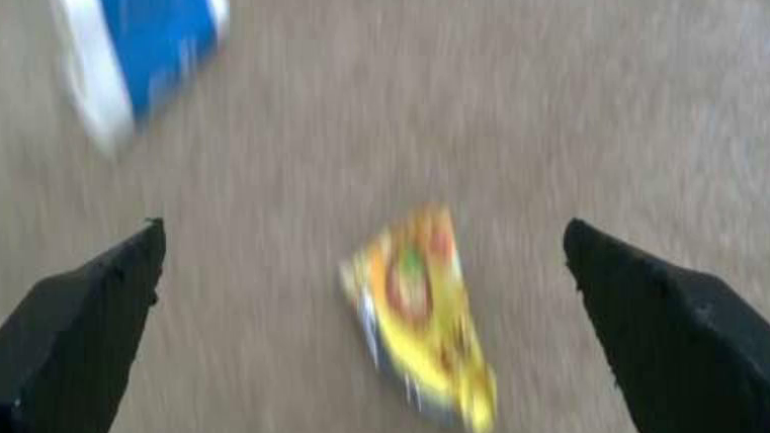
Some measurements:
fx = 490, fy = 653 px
Determine the physical width of the yellow packet. Answer: 6.1 cm
